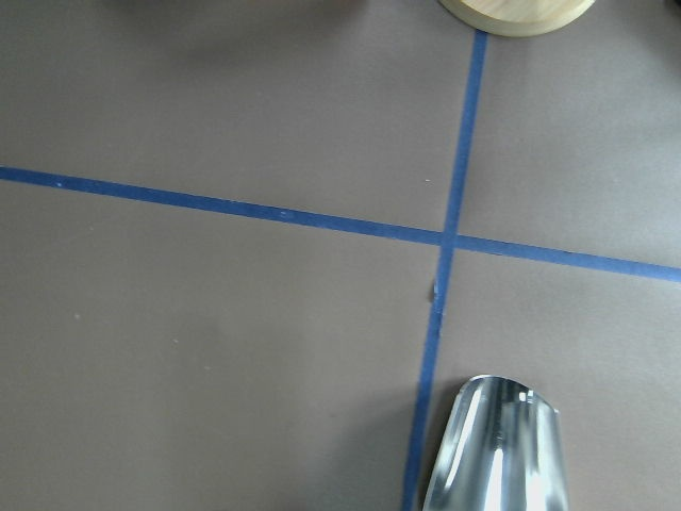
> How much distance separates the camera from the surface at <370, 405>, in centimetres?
roughly 34.9 cm
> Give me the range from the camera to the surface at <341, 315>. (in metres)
roughly 0.352 m
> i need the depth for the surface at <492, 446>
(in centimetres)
roughly 33.1 cm
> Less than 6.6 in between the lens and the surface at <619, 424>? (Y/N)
N
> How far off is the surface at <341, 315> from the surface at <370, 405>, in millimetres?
roughly 67 mm
